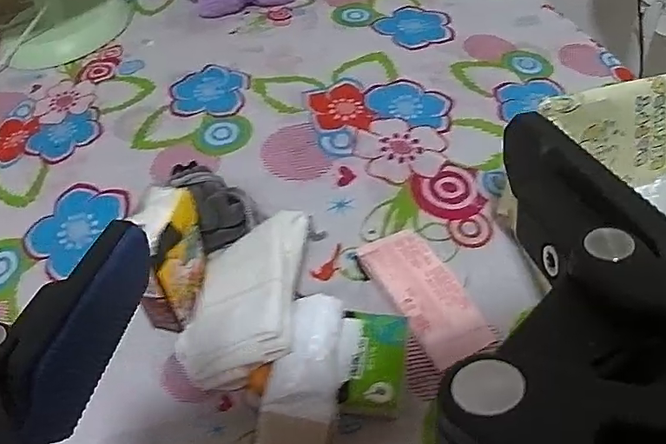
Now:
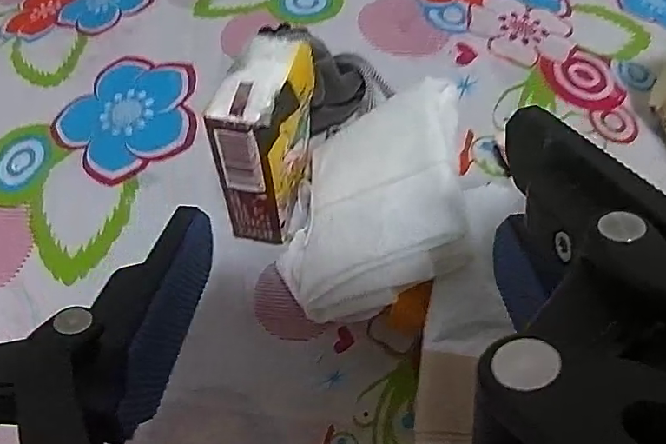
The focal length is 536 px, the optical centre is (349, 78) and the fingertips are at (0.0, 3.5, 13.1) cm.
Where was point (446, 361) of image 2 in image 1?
[276, 419]
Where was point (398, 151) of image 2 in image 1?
[250, 270]
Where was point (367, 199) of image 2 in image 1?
[228, 304]
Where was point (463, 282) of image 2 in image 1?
[290, 365]
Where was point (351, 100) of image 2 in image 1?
[239, 224]
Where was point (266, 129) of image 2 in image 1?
[155, 257]
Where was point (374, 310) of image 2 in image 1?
[239, 382]
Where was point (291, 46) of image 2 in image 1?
[175, 194]
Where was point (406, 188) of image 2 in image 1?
[251, 298]
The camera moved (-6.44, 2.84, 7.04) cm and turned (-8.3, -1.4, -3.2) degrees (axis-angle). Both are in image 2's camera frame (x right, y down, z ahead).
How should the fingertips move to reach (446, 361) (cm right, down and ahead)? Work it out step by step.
Same point in image 1: (276, 419)
Lens distortion: too large to triangulate
Depth by eye ≈ 14.6 cm
Right of the camera ≈ 3.0 cm
Down from the camera ≈ 8.7 cm
From the fingertips = (right, down, depth) - fingertips = (3.0, 8.7, 14.6) - (0.0, 3.5, 13.1) = (3.0, 5.2, 1.5) cm
If I closed now, would that point be between the fingertips? no
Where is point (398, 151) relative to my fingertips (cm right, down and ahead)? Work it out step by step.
Same point in image 1: (250, 270)
Lens distortion: small
Corrected for the turn = (250, 270) rotated by (8.3, 1.4, 3.2) degrees = (259, 180)
Shift in x = 259 - 398 = -139 px
Pixels from centre = 259 - 349 = -90 px
Depth = (focal length × move right - pixels from centre × move ahead) / shift = (536 × (-6.44) - (-90) × 7.04) / (-139) = (-3451.84 - (-633.6)) / (-139) = -2818.24 / (-139) = 20.3 cm
Right of the camera = (x - centre x) × depth / focal length = (398 - 349) × 20.3 / 536 = 1.9 cm
Down from the camera = (y - centre y) × depth / focal length = (151 - 78) × 20.3 / 536 = 2.8 cm
From the fingertips = (right, down, depth) - fingertips = (1.9, 2.8, 20.3) - (0.0, 3.5, 13.1) = (1.9, -0.7, 7.2) cm
If I closed now, would that point be between the fingertips? no
